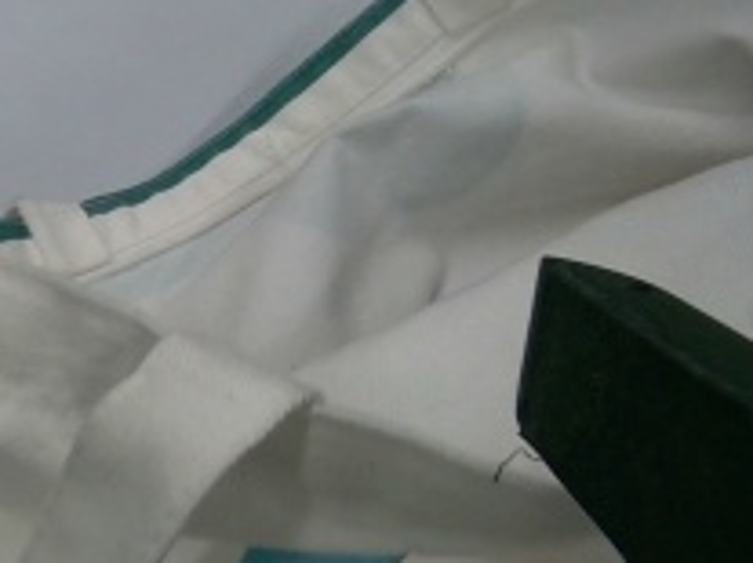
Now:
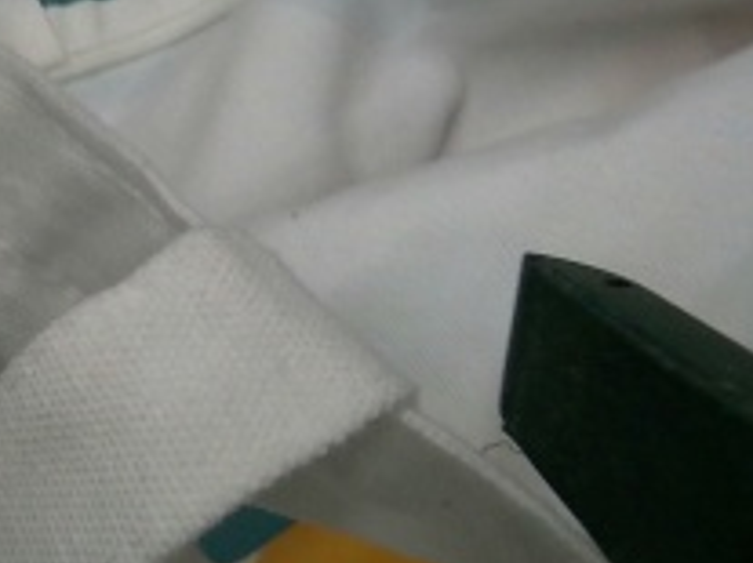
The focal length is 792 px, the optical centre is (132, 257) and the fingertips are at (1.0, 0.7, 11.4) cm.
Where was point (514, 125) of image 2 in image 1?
[489, 270]
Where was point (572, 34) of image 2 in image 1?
[518, 219]
